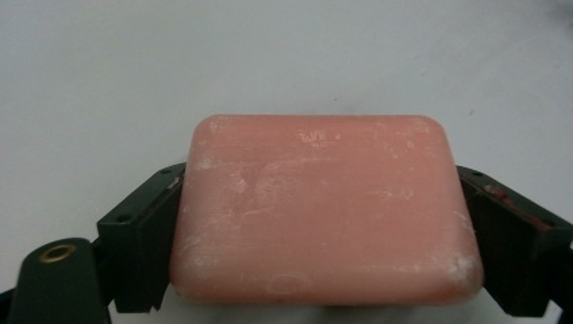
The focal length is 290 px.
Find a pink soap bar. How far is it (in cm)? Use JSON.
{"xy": [323, 220], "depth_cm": 7.1}
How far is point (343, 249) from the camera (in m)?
0.068
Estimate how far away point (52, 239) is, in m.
0.098
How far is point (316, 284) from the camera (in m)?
0.065
